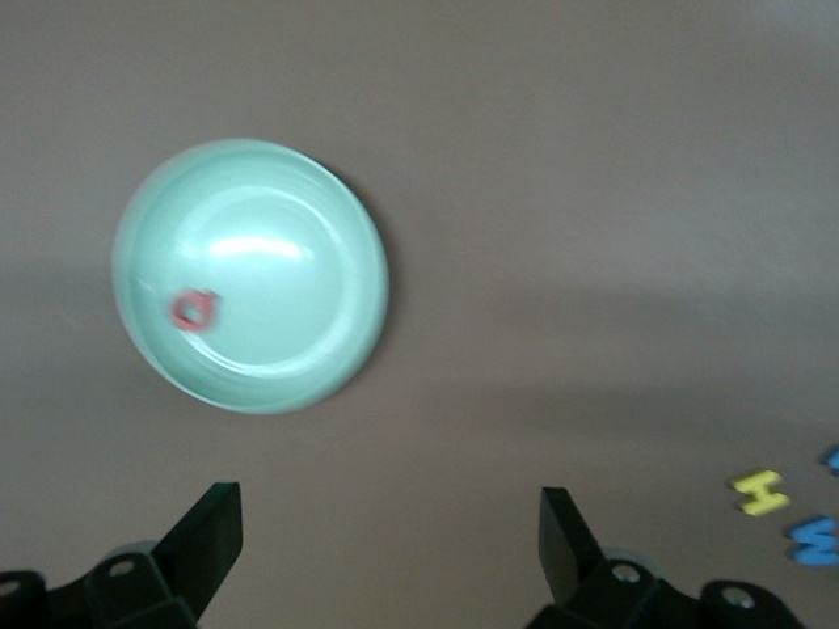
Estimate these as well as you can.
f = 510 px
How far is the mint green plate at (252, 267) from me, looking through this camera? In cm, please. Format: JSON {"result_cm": 39.6}
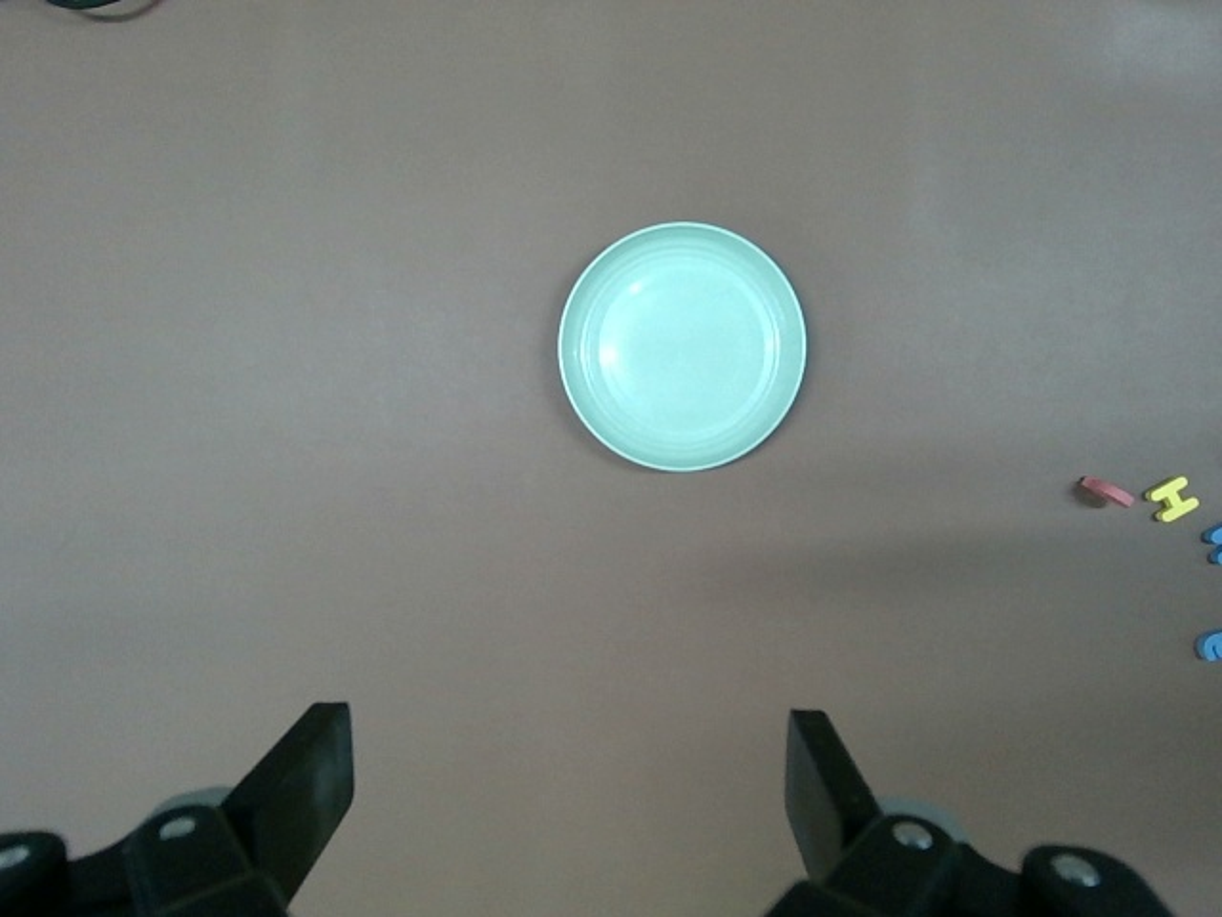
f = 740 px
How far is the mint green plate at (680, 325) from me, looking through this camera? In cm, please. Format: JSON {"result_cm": 61.8}
